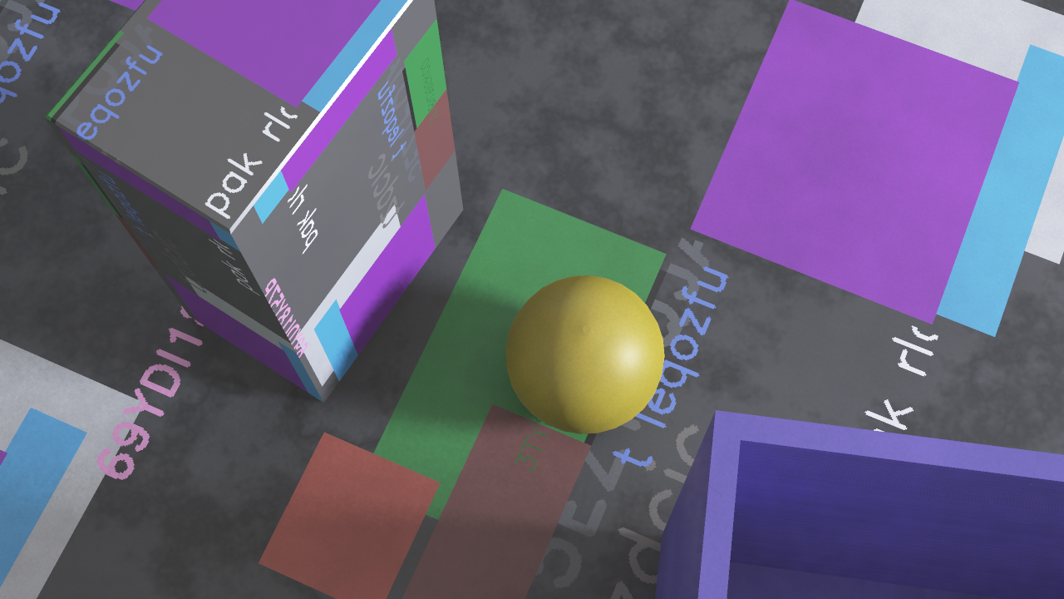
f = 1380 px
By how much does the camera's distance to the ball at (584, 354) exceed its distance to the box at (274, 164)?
9.6 cm.

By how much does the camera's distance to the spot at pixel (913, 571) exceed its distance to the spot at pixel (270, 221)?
8.1 cm.

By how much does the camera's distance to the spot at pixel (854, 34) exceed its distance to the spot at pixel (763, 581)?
7.9 cm.

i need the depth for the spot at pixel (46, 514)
50.7 cm.

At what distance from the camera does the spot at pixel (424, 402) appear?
52.1 cm.

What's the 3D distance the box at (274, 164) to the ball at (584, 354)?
14.1 cm.

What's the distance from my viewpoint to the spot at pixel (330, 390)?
51.9 cm.

